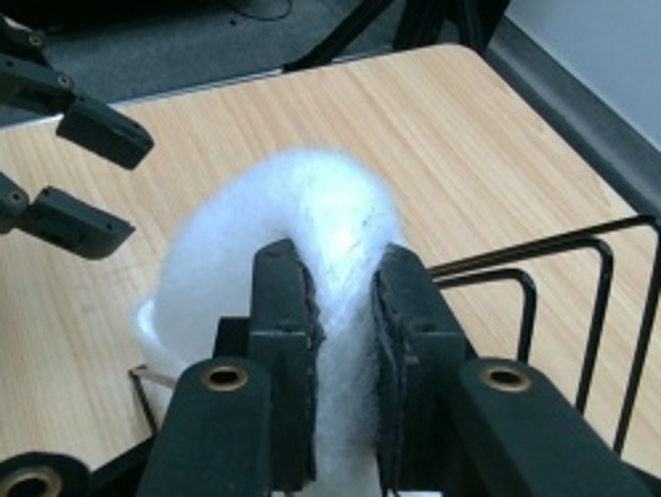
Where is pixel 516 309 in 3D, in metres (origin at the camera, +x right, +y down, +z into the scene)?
(0.118, 0.039, 0.382)

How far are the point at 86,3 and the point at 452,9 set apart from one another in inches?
35.26

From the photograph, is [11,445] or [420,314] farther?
[11,445]

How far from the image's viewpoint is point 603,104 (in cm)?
148.2

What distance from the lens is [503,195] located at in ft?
1.46

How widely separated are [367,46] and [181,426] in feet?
5.53

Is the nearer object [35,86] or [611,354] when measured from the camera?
[35,86]

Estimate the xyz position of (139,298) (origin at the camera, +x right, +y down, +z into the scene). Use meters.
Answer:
(-0.114, 0.030, 0.335)

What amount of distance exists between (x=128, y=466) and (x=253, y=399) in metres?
0.01

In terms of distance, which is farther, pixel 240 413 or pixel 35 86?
pixel 35 86

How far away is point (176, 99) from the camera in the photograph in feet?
1.45

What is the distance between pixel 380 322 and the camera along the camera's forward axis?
9.0 cm

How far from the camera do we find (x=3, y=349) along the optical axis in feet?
0.99

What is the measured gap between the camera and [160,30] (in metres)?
1.49

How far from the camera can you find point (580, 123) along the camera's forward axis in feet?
5.03

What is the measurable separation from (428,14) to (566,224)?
45.81 inches

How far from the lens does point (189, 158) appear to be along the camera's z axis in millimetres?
409

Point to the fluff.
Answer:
(280,211)
